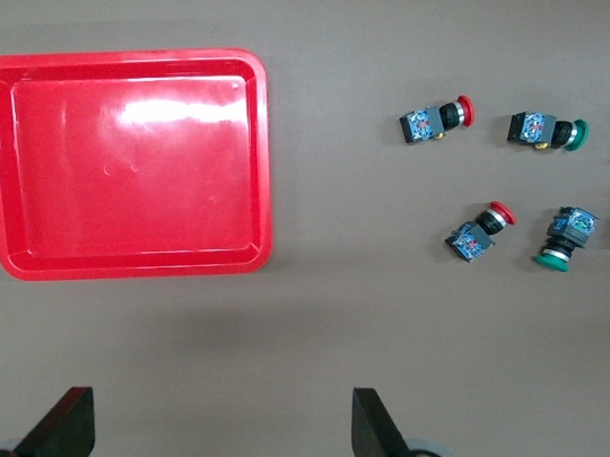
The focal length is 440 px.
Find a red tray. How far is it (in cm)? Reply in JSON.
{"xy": [127, 158], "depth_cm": 53.8}
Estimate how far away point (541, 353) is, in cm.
58.8
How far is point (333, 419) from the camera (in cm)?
59.5
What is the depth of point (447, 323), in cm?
57.9
